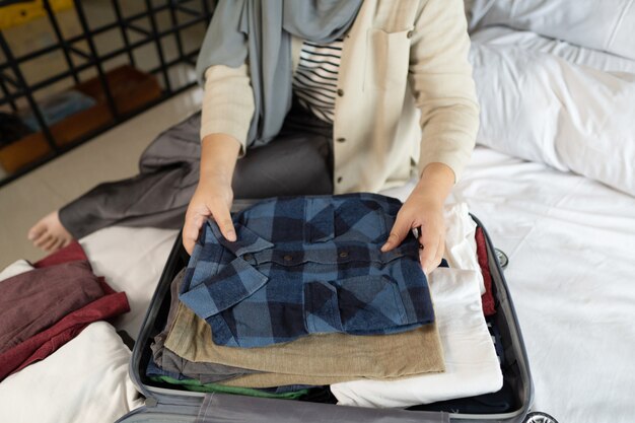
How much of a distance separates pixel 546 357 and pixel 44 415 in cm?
73

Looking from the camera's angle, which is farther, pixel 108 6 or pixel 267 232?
pixel 108 6

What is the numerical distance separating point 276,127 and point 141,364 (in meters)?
0.55

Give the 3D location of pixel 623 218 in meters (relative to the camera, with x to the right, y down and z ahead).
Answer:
(0.60, 0.01, 0.92)

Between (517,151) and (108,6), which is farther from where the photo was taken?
(108,6)

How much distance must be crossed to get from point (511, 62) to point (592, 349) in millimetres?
656

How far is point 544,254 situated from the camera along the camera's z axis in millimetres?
881

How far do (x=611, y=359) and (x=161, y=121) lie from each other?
5.97 ft

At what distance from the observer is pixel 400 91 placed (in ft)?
2.91

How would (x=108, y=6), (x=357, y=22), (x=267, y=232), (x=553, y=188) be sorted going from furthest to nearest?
(x=108, y=6), (x=553, y=188), (x=357, y=22), (x=267, y=232)

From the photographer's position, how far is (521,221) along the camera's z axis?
94 cm

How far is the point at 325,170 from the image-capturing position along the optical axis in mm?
1015

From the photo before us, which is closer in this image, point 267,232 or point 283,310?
point 283,310

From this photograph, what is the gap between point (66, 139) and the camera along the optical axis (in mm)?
1854

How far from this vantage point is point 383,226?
2.28 ft

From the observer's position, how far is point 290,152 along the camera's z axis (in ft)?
3.24

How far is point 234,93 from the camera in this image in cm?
90

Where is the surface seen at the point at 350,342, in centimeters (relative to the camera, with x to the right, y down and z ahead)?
(4, 16, 58)

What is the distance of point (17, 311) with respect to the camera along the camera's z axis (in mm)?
752

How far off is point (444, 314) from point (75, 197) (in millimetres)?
1453

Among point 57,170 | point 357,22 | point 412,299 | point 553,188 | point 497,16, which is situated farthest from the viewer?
point 57,170

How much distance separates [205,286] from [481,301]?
0.38 metres

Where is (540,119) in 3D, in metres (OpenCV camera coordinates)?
(0.49, -0.20, 1.02)
